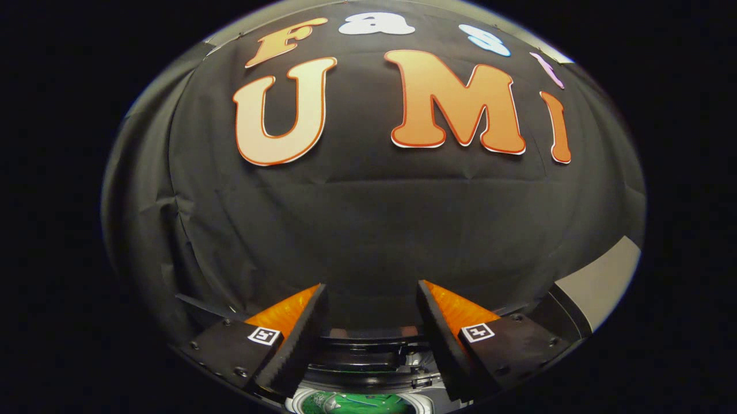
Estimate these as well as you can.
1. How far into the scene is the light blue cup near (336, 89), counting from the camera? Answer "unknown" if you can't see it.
unknown
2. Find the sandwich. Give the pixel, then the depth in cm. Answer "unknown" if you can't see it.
unknown
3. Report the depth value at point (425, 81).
31.0 centimetres
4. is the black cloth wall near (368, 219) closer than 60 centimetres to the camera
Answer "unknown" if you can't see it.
yes
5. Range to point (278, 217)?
43.4 centimetres
